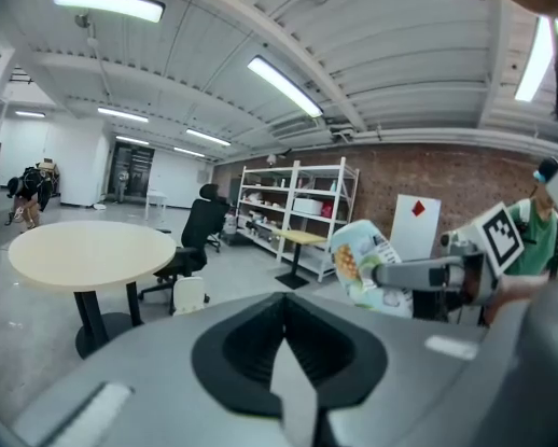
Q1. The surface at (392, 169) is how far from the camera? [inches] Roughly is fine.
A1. I'd say 85 inches.

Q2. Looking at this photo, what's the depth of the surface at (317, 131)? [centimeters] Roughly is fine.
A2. Maybe 257 centimeters.

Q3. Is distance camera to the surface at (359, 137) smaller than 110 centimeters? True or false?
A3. False

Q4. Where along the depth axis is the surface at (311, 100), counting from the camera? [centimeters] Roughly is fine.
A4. The camera is 163 centimeters from the surface at (311, 100).

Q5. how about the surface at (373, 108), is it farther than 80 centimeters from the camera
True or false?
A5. True

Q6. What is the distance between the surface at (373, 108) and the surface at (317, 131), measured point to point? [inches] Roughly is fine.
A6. roughly 40 inches

